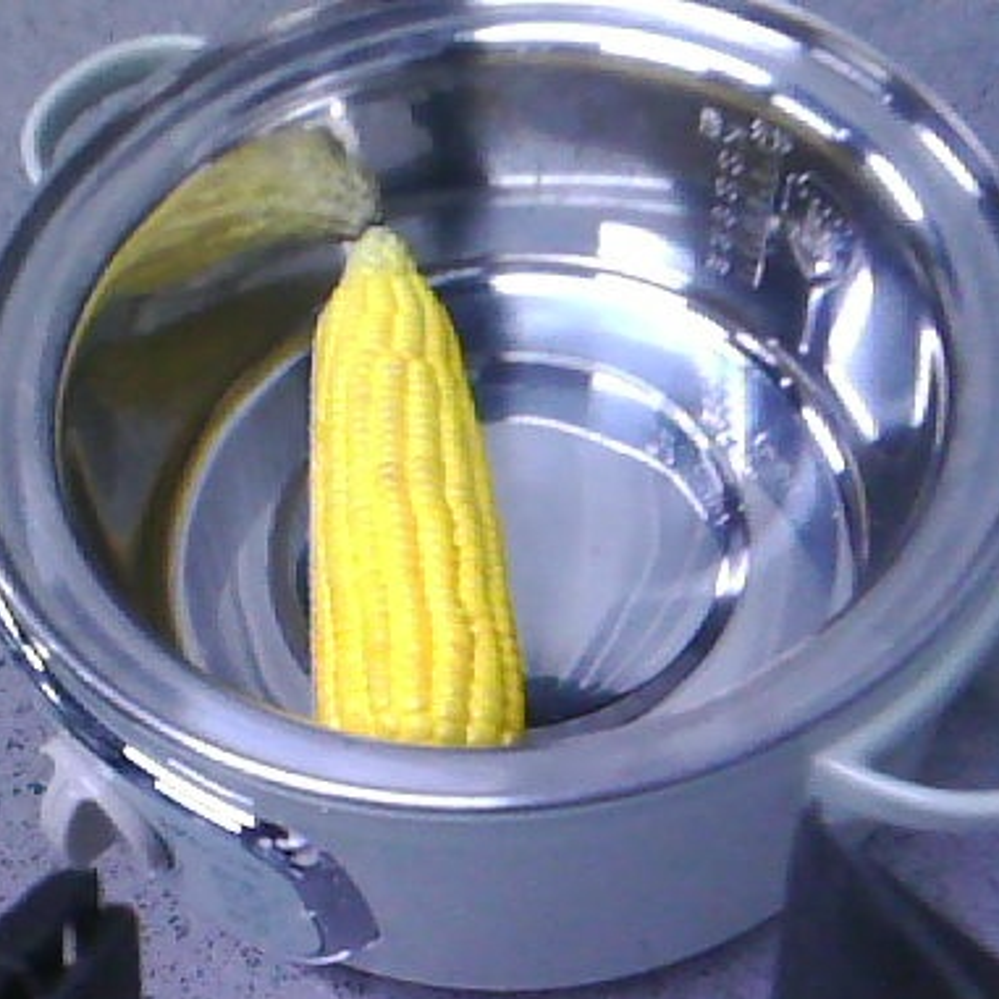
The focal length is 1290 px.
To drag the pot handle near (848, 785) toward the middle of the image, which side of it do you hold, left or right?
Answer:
Left.
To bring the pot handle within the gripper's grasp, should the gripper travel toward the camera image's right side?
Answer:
Yes.
